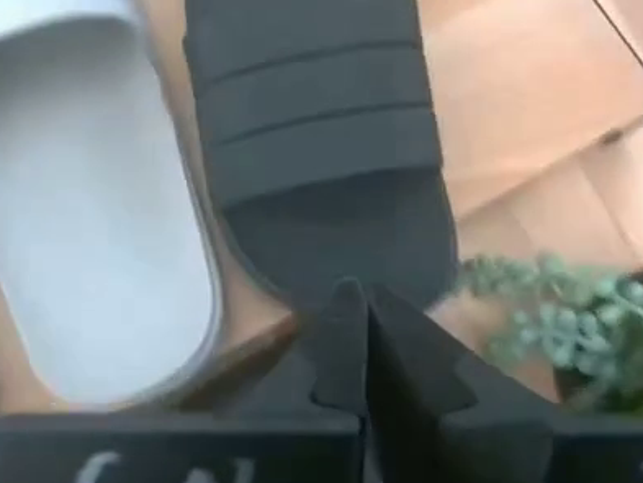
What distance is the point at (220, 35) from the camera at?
19.0 cm.
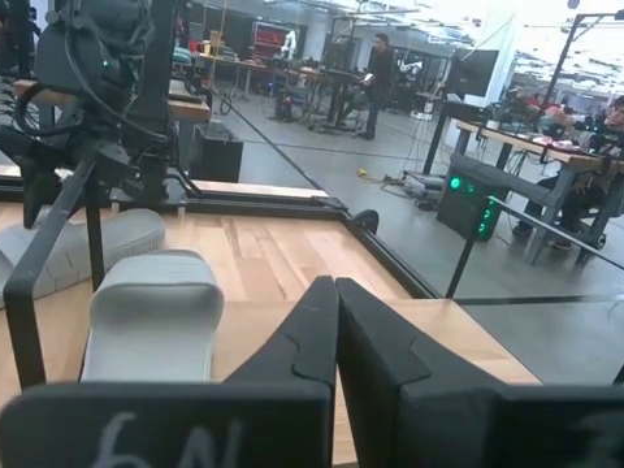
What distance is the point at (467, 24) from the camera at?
406.9 cm.
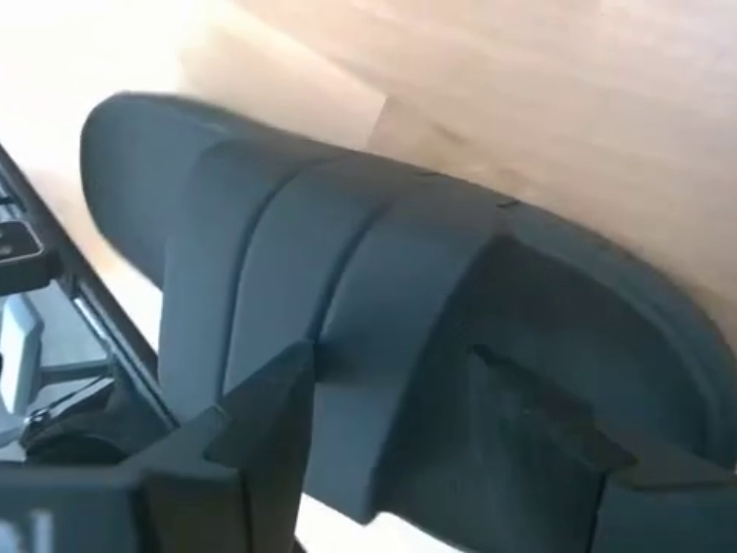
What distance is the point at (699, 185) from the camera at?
9.9 cm.
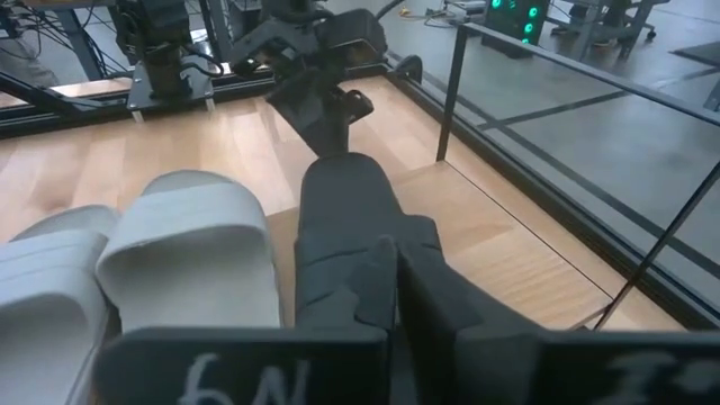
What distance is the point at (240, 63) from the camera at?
31.4 cm.
